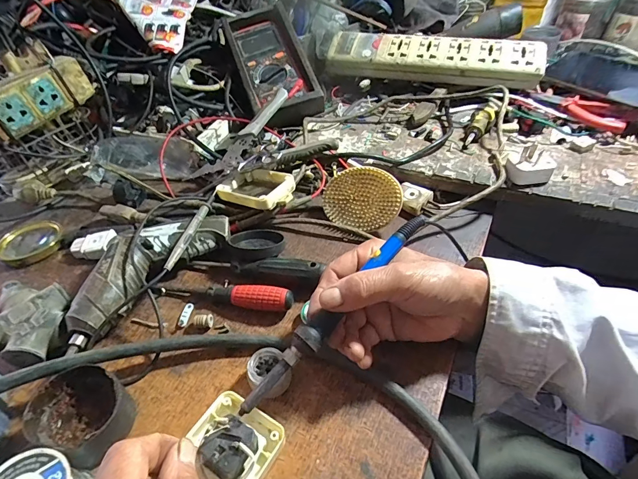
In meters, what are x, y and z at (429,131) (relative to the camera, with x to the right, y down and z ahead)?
(0.163, -0.159, 0.534)

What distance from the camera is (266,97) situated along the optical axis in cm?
56.1

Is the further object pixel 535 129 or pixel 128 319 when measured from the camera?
pixel 535 129

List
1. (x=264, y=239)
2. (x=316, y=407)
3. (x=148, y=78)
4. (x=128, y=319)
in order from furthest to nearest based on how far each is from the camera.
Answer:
(x=148, y=78)
(x=264, y=239)
(x=128, y=319)
(x=316, y=407)

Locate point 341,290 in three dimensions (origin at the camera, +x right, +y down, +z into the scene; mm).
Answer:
(16, 37, 265)

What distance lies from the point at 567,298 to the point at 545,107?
365mm

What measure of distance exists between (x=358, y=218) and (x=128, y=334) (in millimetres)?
266

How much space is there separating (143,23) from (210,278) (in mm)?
444

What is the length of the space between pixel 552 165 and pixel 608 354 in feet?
0.738

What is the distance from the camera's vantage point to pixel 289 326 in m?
0.335

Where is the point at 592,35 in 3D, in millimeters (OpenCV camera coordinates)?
(521, -388, 691)

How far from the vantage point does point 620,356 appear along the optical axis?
0.948ft

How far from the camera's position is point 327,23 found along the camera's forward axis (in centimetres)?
70.7

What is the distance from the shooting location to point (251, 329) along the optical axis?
33.5 centimetres

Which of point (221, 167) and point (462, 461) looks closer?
point (462, 461)

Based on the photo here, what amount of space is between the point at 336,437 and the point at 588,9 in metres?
0.881

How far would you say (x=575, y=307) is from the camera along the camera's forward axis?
0.300m

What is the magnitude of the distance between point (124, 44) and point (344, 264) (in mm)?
581

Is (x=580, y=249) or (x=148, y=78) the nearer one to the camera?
(x=580, y=249)

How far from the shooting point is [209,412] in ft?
0.886

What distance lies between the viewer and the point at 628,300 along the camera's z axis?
331 mm

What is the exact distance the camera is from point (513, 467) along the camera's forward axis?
18.42 inches

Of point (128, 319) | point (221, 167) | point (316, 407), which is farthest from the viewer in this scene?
point (221, 167)
